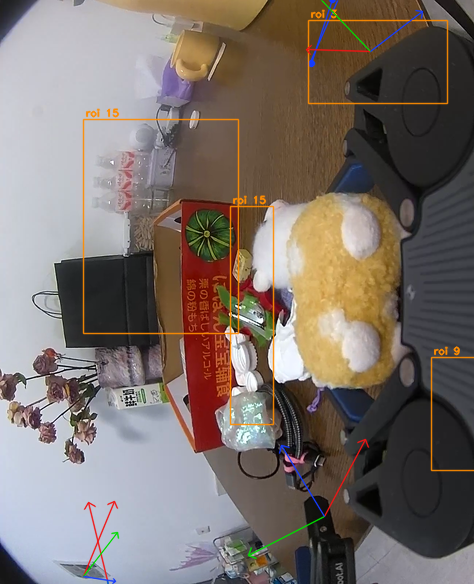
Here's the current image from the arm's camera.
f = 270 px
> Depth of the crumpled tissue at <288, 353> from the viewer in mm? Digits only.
176
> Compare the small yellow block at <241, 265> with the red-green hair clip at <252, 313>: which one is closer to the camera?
red-green hair clip
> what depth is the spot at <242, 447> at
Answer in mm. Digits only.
231
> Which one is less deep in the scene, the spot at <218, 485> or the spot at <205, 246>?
spot at <205, 246>
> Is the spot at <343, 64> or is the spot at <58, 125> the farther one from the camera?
spot at <58, 125>
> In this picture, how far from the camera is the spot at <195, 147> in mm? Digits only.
467
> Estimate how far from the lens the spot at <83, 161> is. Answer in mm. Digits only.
606
